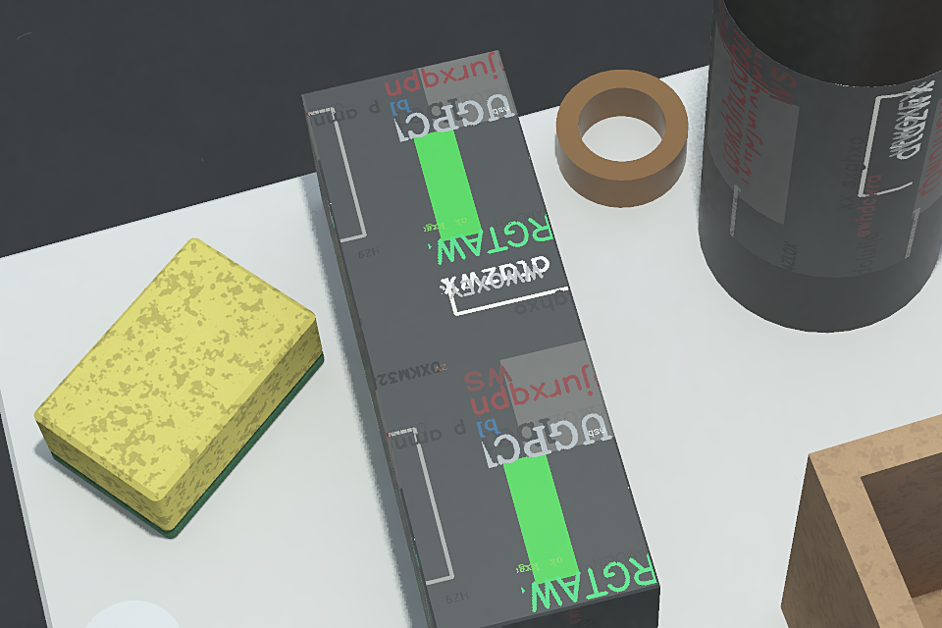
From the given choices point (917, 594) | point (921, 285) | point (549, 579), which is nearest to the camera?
point (549, 579)

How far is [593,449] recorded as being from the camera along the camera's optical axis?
748 mm

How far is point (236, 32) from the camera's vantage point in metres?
1.724

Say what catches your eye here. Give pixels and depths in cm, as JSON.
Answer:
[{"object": "sponge", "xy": [182, 387], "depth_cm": 80.6}]

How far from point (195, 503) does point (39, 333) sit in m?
0.094

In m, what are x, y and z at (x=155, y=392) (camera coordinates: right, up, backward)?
(-0.107, -0.026, -0.805)

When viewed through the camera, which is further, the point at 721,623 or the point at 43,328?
the point at 43,328

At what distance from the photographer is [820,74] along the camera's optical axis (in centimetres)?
70.6

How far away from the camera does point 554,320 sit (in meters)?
0.770

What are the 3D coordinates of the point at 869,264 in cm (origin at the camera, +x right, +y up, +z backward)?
(13.5, 1.7, -80.3)

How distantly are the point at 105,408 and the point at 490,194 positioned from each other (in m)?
0.149

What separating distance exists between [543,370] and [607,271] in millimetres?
106

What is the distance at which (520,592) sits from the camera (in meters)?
0.726

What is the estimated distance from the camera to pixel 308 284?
2.829 ft

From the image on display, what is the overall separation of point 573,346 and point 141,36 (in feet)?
3.349

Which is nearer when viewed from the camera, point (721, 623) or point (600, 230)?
point (721, 623)

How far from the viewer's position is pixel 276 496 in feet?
2.699

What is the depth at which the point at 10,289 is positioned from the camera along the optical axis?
867 millimetres
